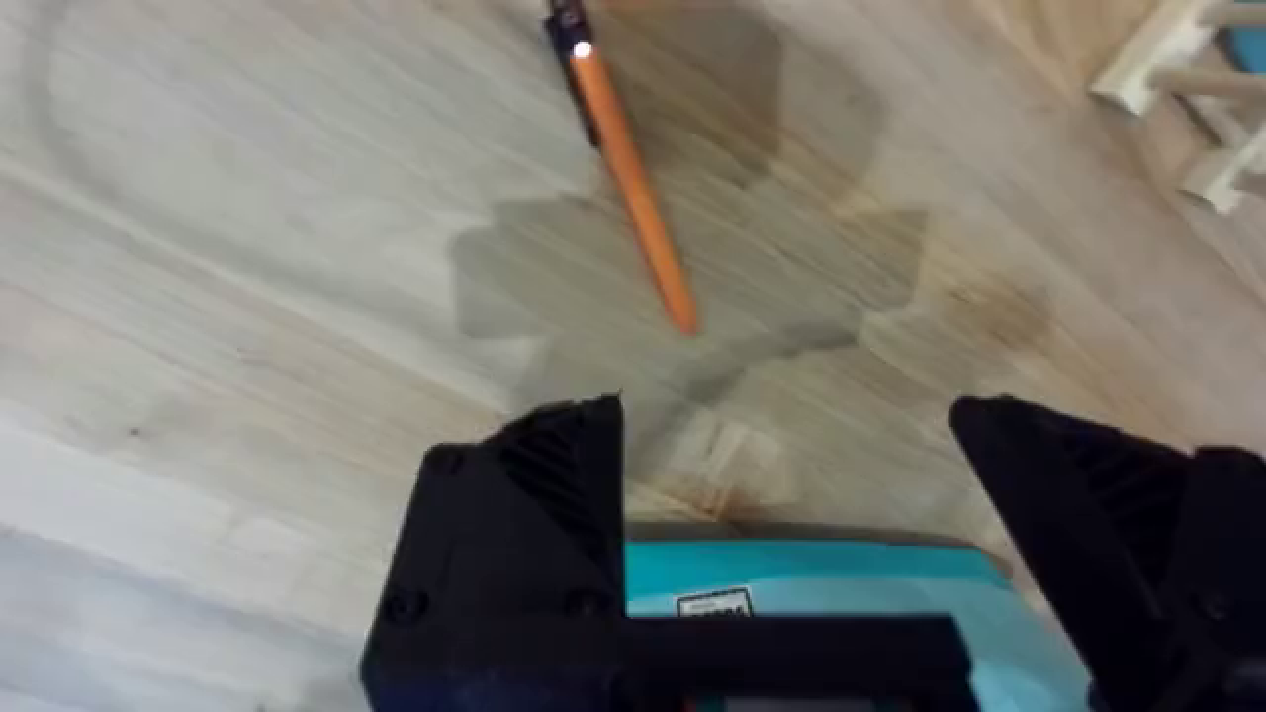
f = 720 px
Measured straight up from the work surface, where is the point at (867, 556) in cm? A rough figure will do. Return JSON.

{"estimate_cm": 2}

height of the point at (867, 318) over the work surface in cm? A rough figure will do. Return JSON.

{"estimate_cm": 0}

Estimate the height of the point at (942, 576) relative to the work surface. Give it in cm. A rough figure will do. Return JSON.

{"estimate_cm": 3}

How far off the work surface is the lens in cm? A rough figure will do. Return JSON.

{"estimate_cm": 26}

